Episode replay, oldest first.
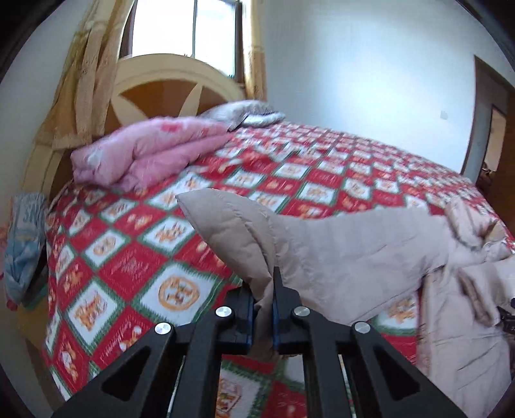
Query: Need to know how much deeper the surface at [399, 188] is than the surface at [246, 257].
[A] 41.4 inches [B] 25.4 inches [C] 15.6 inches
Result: C
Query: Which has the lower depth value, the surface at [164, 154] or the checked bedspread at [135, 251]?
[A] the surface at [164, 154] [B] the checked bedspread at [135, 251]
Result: B
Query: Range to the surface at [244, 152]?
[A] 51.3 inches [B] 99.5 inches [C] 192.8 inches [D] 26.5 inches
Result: D
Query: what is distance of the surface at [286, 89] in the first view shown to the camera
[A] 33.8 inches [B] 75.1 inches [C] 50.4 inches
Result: B
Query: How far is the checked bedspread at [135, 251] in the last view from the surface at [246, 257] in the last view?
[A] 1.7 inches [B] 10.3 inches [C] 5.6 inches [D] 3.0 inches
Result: B
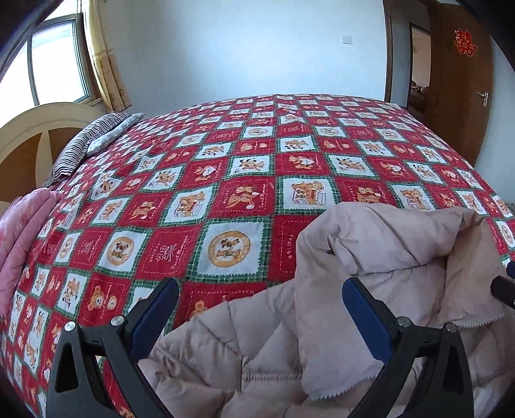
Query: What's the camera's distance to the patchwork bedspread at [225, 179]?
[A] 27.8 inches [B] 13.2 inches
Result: B
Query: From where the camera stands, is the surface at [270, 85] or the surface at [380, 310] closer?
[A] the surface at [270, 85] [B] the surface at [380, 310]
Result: B
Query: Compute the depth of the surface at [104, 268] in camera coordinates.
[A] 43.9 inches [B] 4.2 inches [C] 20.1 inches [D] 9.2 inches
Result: D
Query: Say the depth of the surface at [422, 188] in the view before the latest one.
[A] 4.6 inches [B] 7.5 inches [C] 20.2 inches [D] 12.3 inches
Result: C
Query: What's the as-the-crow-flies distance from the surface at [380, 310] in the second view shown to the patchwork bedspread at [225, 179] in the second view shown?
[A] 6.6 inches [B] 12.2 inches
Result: B
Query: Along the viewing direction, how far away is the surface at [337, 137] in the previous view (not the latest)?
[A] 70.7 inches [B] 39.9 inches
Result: B
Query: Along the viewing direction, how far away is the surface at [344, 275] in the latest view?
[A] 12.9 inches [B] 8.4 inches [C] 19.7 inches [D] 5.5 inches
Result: D
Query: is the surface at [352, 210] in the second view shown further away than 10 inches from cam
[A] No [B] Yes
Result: A
